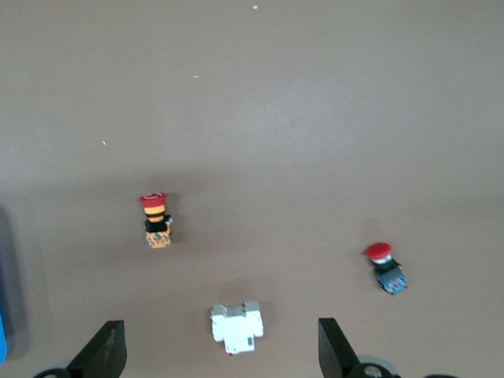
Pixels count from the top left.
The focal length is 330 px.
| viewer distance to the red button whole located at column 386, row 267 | 509 millimetres |
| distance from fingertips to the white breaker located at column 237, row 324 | 366 millimetres |
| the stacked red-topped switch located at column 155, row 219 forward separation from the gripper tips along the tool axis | 322 millimetres |
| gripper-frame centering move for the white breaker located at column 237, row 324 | 5 millimetres to the right / 164 millimetres down |
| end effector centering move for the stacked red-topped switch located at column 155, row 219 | 115 millimetres to the left / 2 millimetres up |
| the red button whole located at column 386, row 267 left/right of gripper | right |
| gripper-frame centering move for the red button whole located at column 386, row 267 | 237 millimetres to the right / 77 millimetres down |
